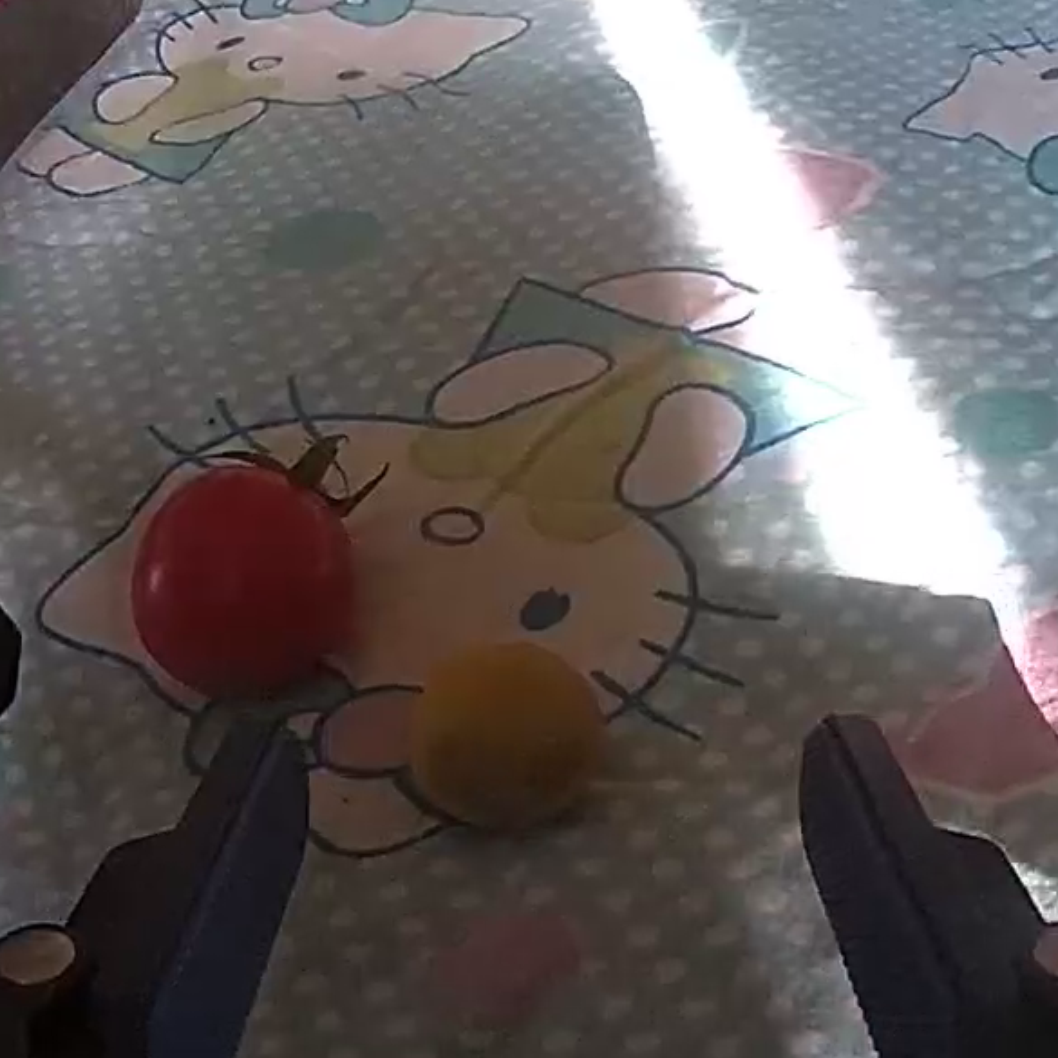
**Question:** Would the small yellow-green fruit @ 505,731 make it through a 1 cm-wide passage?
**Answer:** nope

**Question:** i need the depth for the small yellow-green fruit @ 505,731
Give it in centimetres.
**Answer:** Its depth is about 12.8 cm.

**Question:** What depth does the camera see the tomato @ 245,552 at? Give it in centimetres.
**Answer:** It's roughly 14.3 cm from the lens.

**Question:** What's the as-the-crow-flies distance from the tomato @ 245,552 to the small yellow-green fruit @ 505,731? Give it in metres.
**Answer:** I'd say 0.043 m.

